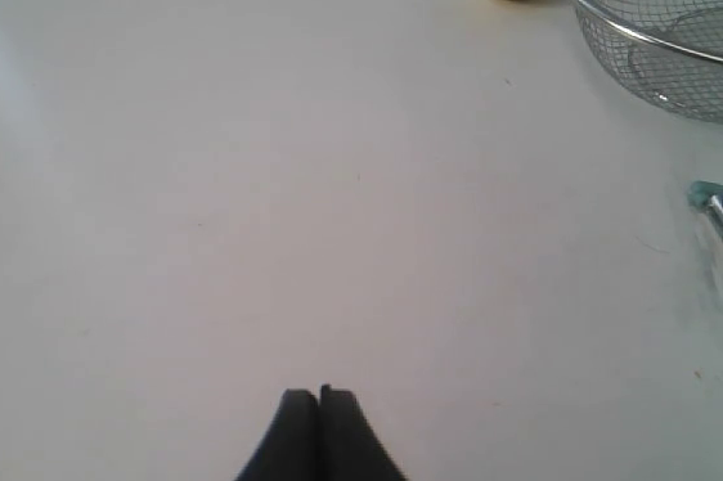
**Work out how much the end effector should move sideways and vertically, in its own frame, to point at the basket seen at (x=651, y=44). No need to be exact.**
Right: 0.15 meters, up: 0.06 meters.

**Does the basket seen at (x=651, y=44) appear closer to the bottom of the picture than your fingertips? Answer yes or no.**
No.

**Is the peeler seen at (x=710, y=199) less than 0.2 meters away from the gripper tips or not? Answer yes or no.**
No.

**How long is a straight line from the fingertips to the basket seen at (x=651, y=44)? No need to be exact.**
Approx. 0.26 meters.

